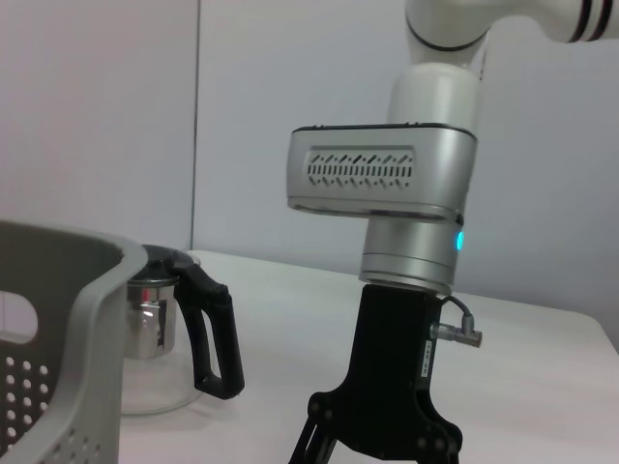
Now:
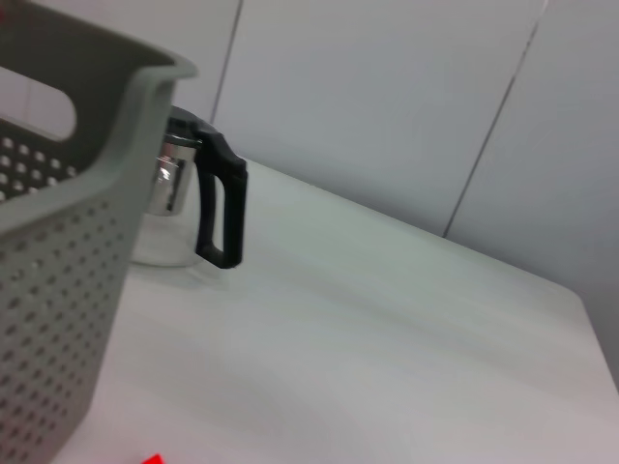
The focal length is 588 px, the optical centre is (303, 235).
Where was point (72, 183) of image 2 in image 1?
[27, 442]
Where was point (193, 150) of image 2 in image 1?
[172, 287]
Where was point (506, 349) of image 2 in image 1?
[534, 409]
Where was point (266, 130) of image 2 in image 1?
[246, 224]
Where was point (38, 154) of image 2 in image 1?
[8, 359]
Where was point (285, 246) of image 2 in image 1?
[287, 348]
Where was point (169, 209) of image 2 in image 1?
[161, 344]
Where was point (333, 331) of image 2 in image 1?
hidden
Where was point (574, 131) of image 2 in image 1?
[545, 163]
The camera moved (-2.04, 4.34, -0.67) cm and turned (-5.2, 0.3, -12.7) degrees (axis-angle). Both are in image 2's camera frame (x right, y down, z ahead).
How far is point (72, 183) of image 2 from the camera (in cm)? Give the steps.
Match in image 1: (27, 442)
Lens distortion: small
With the camera's turn undone = (27, 442) rotated by (5.2, -0.3, 12.7) degrees = (-3, 321)
Shift in y = 321 - 183 = 138 px
Pixels from centre = 321 - 235 = 86 px
Depth = (focal length * move down - pixels from centre * move ahead) / shift = (588 * 4.34 - 86 * (-0.67)) / 138 = (2551.92 - (-57.62)) / 138 = 2609.54 / 138 = 18.9 cm
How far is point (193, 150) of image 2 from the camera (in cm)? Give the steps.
Match in image 1: (172, 287)
Lens distortion: small
With the camera's turn undone = (172, 287) rotated by (5.2, -0.3, 12.7) degrees = (167, 204)
Shift in y = 204 - 150 = 54 px
Pixels from centre = 204 - 235 = -31 px
Depth = (focal length * move down - pixels from centre * move ahead) / shift = (588 * 4.34 - (-31) * (-0.67)) / 54 = (2551.92 - 20.77) / 54 = 2531.15 / 54 = 46.9 cm
